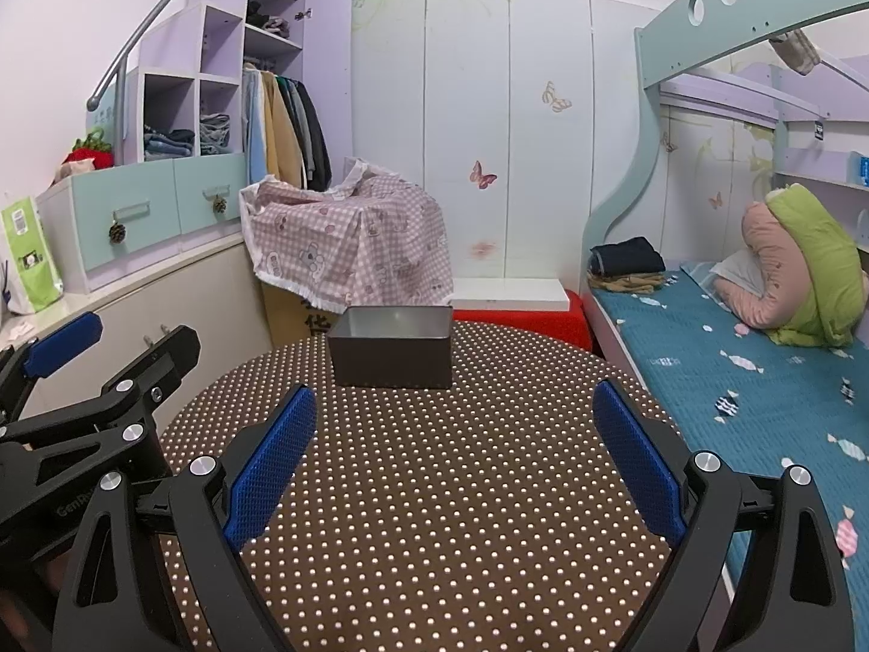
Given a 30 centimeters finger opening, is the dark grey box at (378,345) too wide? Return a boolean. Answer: false
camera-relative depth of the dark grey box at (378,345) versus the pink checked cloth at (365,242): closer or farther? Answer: closer
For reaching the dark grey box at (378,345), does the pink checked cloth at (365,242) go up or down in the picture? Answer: down
